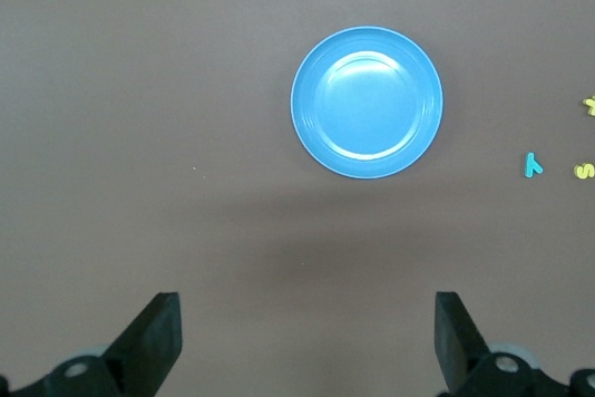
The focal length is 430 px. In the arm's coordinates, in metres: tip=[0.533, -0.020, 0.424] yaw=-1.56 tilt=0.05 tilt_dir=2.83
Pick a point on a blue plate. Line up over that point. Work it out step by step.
Blue plate: at (367, 100)
Spot straight below the gripper: (334, 142)
Error right in the picture ≈ 0.045 m
Error up in the picture ≈ 0.054 m
Picture right, in the arm's axes = (cos(yaw), sin(yaw)) = (cos(-1.56), sin(-1.56)) = (0.011, -1.000)
Picture up, in the arm's axes = (-sin(yaw), cos(yaw)) = (1.000, 0.011)
Move = error right × picture right + error up × picture up = 0.045 × (0.011, -1.000) + 0.054 × (1.000, 0.011) = (0.054, -0.044) m
Target = tip + move = (0.533, -0.020) + (0.054, -0.044) = (0.587, -0.064) m
Length of the move = √(0.054² + (-0.044)²) = 0.070 m
Lined up already (within 0.02 m)? 0.070 ≥ 0.02, so no
